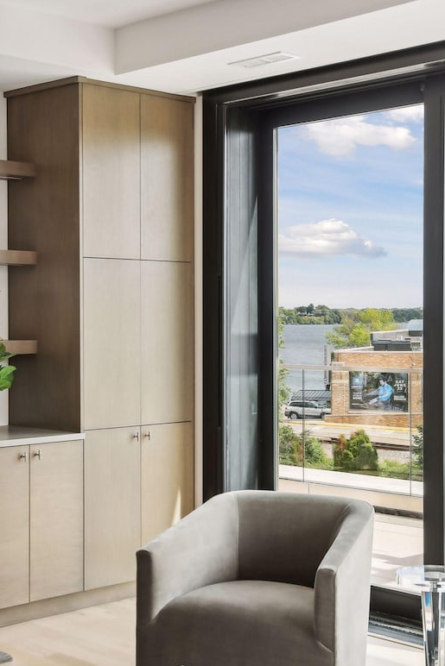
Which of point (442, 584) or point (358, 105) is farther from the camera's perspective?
point (358, 105)

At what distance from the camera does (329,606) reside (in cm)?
239

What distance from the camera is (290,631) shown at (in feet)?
7.99

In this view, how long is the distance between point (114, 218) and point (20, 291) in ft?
1.73

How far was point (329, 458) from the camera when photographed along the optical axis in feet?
12.0

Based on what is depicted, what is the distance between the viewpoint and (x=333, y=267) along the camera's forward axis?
3.61 m

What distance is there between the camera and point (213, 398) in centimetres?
400

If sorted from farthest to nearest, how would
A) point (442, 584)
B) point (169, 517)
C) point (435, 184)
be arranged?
1. point (169, 517)
2. point (435, 184)
3. point (442, 584)

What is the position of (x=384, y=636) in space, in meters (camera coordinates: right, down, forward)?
(0.59, 1.11, 3.32)

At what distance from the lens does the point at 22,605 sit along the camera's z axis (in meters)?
3.57

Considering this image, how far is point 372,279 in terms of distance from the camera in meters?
3.48

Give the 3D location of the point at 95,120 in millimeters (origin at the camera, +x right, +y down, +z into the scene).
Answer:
(-518, -869, 3730)

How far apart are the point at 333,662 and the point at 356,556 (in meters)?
0.33

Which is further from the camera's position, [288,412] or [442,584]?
[288,412]

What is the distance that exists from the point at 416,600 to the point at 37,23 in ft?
8.43

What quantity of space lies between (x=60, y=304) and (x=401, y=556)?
169cm

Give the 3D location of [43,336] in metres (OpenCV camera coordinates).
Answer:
(-0.75, 0.02, 3.84)

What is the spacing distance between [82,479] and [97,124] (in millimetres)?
1450

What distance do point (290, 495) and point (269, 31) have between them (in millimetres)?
1573

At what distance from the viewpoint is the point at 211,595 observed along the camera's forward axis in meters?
2.64

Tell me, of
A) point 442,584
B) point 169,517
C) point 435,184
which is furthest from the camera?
point 169,517

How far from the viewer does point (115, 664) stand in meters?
3.06
